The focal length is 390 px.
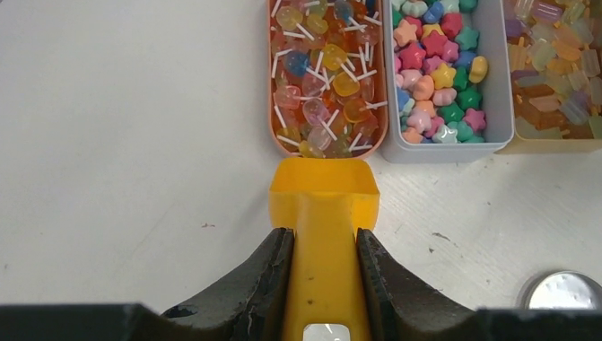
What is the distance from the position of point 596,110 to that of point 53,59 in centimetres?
52.0

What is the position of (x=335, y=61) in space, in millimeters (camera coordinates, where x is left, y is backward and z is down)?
(-30, -338, -93)

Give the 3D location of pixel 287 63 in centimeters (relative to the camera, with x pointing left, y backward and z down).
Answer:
(1.1, -34.2, -9.2)

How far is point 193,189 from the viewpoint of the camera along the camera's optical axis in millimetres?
364

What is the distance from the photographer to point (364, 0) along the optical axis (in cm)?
35.1

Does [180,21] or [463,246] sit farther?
[180,21]

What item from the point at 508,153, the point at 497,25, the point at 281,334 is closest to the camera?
the point at 281,334

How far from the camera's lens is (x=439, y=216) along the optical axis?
1.164 ft

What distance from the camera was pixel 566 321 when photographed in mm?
31

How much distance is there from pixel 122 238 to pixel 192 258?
0.214 feet

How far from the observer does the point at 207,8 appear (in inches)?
15.68

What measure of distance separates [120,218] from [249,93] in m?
0.164

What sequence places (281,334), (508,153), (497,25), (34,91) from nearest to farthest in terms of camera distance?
(281,334)
(497,25)
(508,153)
(34,91)

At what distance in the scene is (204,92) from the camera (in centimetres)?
38.2

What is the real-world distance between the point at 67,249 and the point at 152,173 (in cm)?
9.8

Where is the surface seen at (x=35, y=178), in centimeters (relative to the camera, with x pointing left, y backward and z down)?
(24.0, -36.9, 0.7)

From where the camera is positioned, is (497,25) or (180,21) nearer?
(497,25)

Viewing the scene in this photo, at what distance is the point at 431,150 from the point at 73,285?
330 mm

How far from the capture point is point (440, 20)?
0.382 m

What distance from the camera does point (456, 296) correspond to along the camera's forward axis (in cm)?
34.1

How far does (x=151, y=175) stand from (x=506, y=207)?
1.094ft

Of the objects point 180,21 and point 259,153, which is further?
point 180,21

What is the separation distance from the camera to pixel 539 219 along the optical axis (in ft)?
1.154
